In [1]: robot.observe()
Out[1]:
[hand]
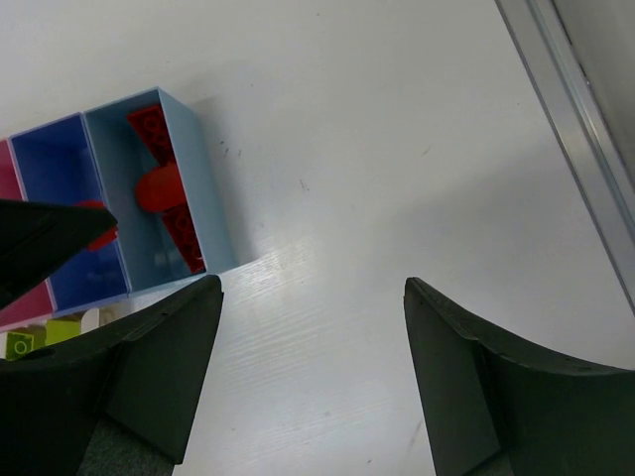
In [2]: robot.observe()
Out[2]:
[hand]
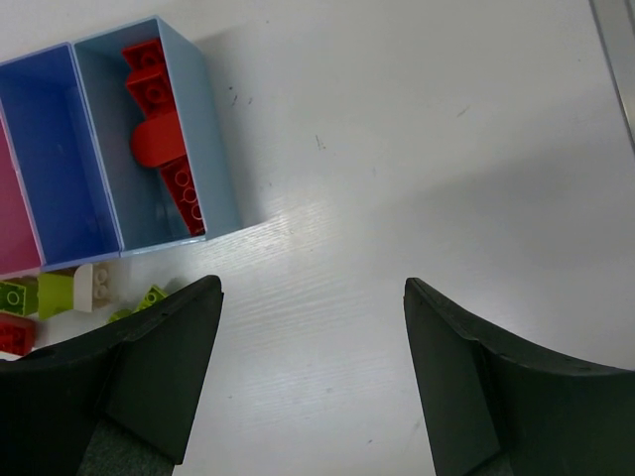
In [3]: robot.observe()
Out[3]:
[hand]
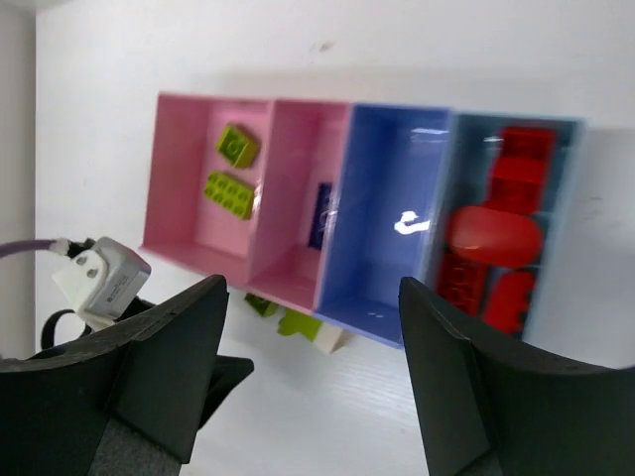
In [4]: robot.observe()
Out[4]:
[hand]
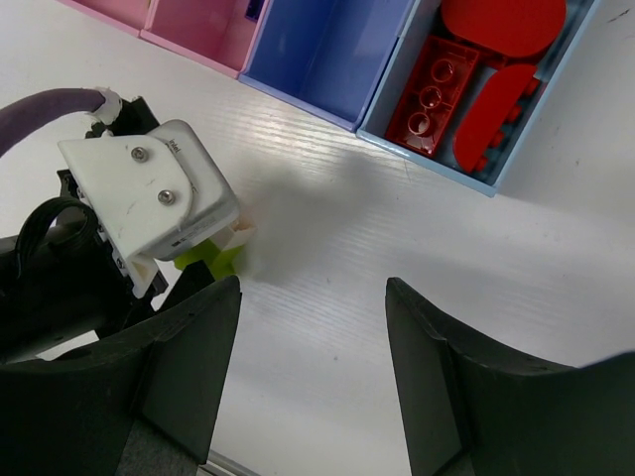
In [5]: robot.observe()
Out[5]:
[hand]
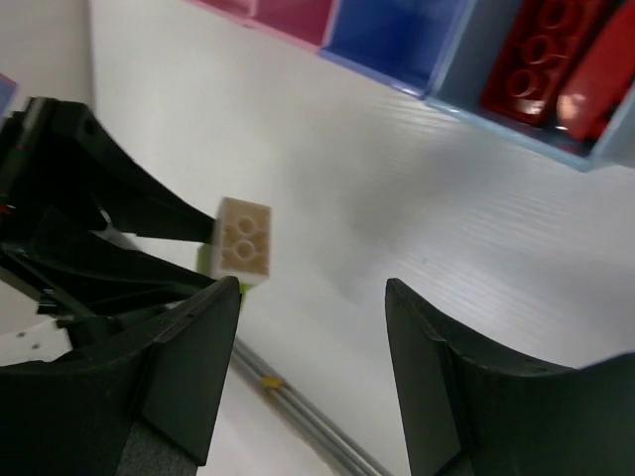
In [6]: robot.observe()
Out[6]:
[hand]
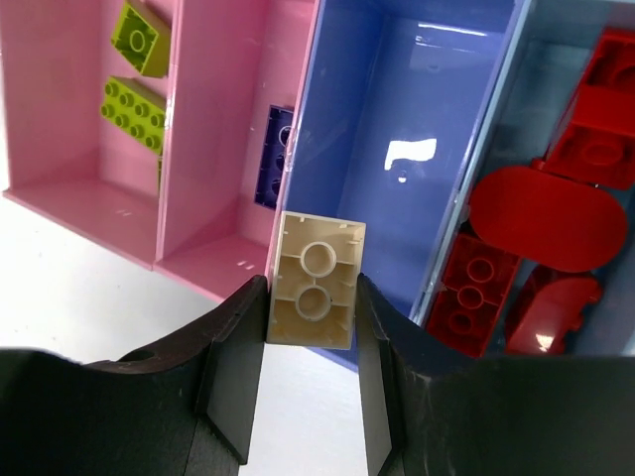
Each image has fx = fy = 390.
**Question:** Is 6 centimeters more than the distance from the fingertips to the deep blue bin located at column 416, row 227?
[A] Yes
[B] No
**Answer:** [B]

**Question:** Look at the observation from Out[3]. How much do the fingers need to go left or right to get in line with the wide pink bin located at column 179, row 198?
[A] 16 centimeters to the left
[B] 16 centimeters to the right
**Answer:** [A]

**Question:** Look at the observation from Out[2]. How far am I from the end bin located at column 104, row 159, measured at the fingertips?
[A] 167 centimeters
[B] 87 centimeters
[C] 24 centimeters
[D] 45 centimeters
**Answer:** [C]

